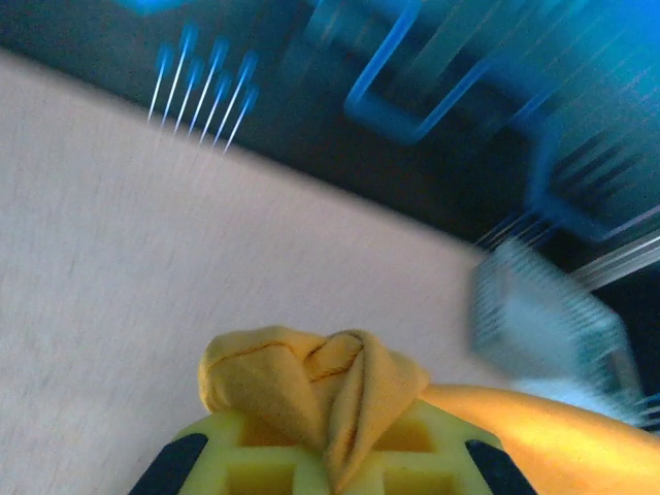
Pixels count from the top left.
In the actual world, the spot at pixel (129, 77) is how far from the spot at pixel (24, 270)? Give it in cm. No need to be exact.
Measured point to point, the spot at pixel (129, 77) and the spot at pixel (24, 270) are 28 centimetres apart.
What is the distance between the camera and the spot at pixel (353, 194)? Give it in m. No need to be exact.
The spot at pixel (353, 194) sits 0.68 metres from the camera.
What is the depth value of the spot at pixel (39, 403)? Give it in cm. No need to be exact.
Looking through the camera, the spot at pixel (39, 403) is about 32 centimetres away.
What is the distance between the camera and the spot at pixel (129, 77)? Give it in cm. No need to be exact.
The camera sees the spot at pixel (129, 77) at a depth of 50 centimetres.
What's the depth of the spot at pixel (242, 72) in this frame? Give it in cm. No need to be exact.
Along the camera's viewing axis, the spot at pixel (242, 72) is 50 centimetres out.
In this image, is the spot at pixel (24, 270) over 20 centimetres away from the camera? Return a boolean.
True
